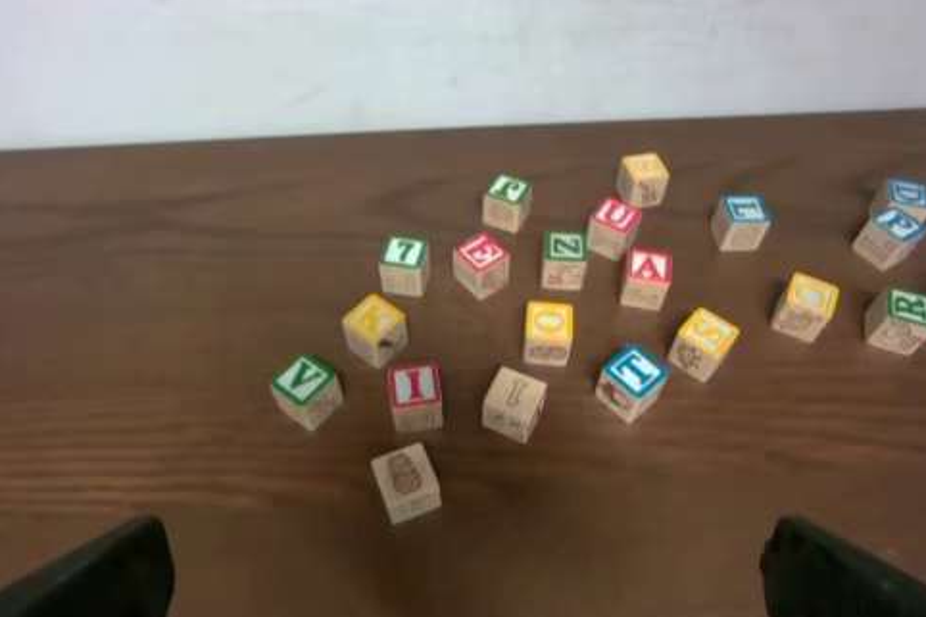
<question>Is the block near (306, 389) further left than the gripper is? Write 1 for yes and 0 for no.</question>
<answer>1</answer>
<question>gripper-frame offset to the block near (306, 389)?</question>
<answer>left by 0.093 m / down by 0.124 m / forward by 0.251 m</answer>
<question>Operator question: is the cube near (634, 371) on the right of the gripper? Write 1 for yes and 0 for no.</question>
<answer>1</answer>
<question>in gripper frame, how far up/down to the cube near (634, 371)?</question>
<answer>down by 0.118 m</answer>
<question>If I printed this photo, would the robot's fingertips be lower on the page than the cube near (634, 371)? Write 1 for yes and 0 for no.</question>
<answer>1</answer>
